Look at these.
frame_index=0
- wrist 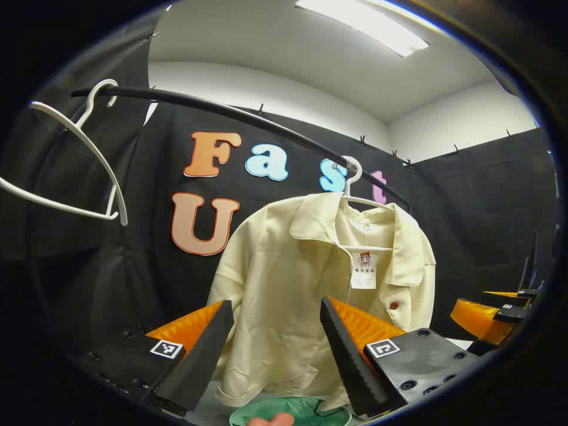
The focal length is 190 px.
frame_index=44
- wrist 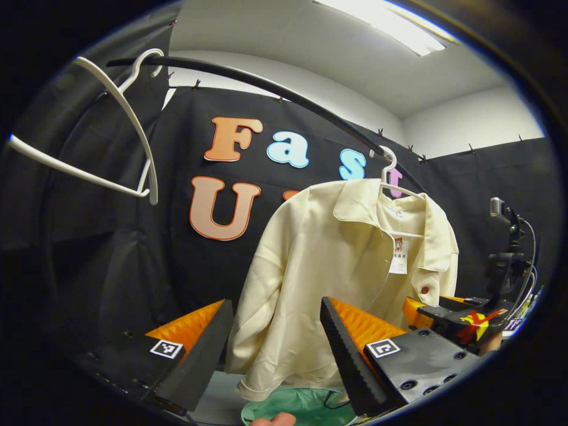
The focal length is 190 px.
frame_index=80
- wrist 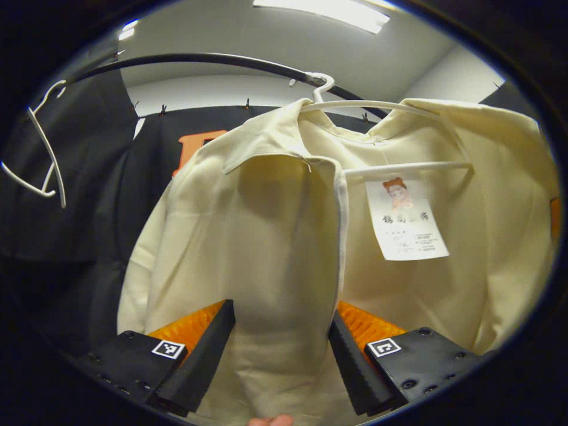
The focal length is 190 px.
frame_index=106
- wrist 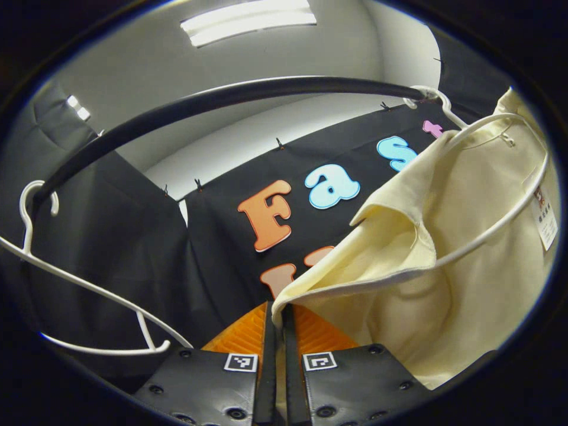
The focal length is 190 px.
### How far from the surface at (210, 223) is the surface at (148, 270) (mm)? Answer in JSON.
{"result_mm": 465}

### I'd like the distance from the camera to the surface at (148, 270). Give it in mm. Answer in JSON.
{"result_mm": 556}

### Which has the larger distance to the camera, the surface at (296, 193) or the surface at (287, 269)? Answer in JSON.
{"result": "surface at (296, 193)"}

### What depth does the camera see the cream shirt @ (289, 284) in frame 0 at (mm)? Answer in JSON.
{"result_mm": 282}

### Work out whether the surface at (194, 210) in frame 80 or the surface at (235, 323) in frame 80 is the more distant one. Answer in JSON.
{"result": "surface at (194, 210) in frame 80"}

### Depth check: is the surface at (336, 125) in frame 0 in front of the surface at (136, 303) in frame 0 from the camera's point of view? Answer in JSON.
{"result": false}

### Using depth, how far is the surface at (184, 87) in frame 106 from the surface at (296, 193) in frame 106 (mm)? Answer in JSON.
{"result_mm": 1539}

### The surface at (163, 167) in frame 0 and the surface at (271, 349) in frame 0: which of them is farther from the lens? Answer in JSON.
{"result": "surface at (163, 167) in frame 0"}

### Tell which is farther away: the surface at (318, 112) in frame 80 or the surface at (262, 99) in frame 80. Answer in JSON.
{"result": "surface at (262, 99) in frame 80"}

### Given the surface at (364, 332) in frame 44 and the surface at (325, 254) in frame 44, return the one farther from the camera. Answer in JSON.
{"result": "surface at (325, 254) in frame 44"}

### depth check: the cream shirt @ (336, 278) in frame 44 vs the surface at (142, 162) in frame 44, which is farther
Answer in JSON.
{"result": "surface at (142, 162) in frame 44"}

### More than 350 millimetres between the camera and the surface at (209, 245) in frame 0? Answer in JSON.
{"result": true}

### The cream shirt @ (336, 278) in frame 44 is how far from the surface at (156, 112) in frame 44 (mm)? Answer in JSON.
{"result_mm": 1235}

